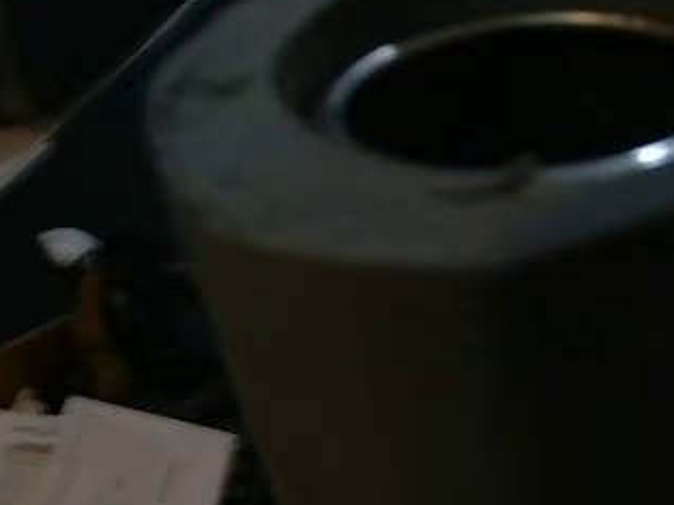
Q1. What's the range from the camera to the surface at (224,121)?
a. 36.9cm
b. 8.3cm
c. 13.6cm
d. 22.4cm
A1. b.

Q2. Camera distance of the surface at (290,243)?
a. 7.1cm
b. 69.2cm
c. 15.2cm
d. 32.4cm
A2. a.

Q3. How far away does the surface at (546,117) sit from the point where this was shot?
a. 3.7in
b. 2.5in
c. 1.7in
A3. a.

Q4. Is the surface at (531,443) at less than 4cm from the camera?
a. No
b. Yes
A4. a.

